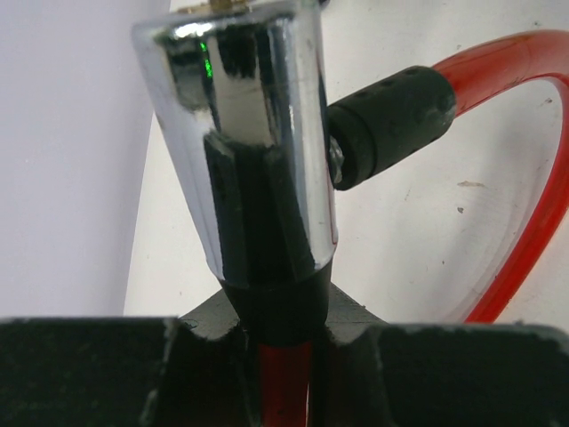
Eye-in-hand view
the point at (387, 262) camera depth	25.3 cm
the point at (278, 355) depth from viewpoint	7.4 cm
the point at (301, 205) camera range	5.5 cm
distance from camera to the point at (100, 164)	53.5 cm
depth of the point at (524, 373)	3.1 cm
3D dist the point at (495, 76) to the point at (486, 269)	16.2 cm
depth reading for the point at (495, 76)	7.6 cm
